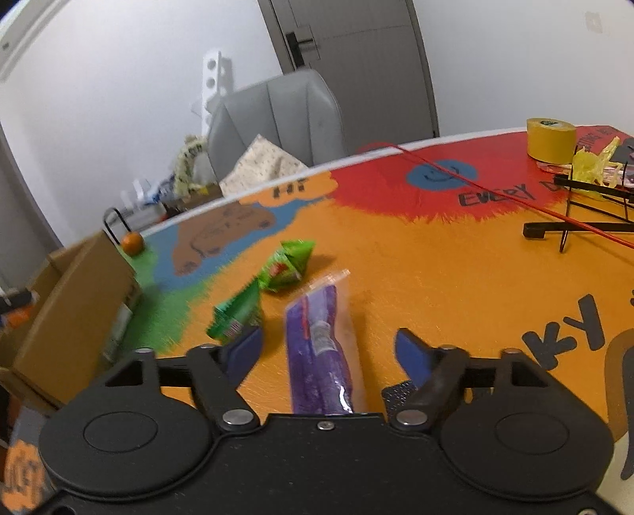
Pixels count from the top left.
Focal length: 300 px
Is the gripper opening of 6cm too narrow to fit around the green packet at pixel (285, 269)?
nope

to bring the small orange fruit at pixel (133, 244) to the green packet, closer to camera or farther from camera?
closer

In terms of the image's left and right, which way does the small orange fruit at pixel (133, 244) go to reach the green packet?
right

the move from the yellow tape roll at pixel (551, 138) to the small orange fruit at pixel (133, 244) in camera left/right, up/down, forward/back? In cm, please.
left 62.8, down 13.5, forward 14.4

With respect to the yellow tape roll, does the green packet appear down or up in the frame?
down

